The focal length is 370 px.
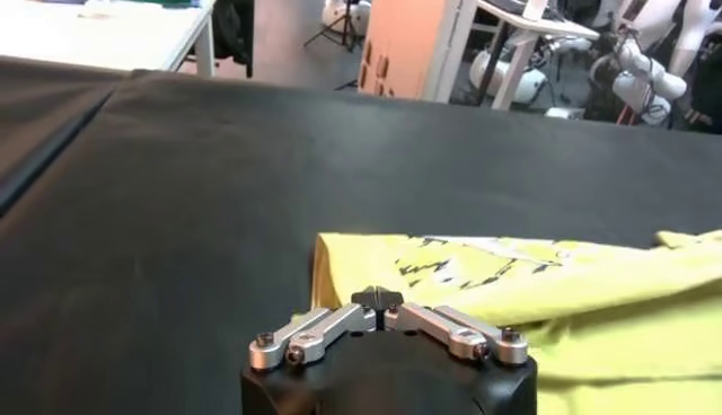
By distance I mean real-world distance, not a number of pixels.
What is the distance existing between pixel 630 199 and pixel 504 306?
1.114 ft

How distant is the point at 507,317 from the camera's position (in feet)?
0.846

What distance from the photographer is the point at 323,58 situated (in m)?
2.955

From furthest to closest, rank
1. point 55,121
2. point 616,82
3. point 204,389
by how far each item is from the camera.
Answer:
point 616,82, point 55,121, point 204,389

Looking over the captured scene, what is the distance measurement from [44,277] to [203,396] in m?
0.142

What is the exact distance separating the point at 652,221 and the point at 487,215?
226 mm

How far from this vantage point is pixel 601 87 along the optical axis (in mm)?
2022

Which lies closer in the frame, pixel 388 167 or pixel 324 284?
pixel 324 284

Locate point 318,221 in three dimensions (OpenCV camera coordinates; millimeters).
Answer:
(-39, 11, 339)

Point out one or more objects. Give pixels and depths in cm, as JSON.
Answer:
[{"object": "shirt", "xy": [587, 293], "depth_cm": 27.1}]

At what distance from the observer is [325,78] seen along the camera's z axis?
265.8cm

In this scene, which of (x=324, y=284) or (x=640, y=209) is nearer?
(x=324, y=284)

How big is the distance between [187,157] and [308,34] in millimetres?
3377

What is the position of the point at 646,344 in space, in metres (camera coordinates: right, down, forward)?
(0.215, 0.102, 0.276)

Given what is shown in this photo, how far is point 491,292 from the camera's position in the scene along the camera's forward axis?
26.4 cm

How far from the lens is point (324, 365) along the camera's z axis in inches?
6.01

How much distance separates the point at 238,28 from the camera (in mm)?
1677

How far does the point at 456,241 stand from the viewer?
0.319 metres
